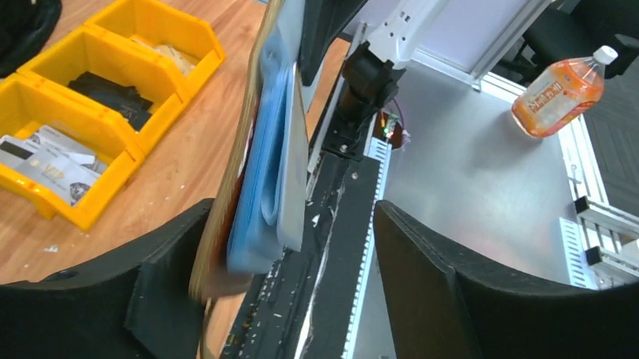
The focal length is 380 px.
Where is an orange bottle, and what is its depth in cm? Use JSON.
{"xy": [560, 85], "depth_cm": 70.8}
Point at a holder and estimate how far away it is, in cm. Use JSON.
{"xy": [242, 160], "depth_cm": 11.1}
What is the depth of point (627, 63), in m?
1.898
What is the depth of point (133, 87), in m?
0.571
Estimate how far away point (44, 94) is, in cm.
45.4
